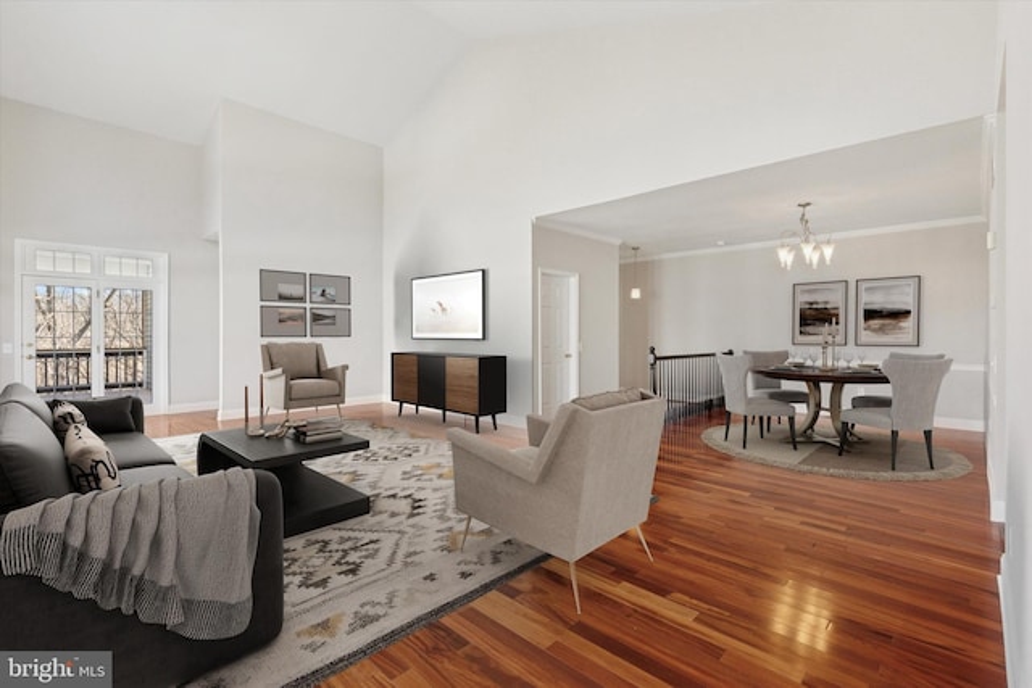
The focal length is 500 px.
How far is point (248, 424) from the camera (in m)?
3.53
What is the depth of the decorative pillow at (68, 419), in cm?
269.5
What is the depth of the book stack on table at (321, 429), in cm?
335.2
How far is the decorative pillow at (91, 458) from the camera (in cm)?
205.9
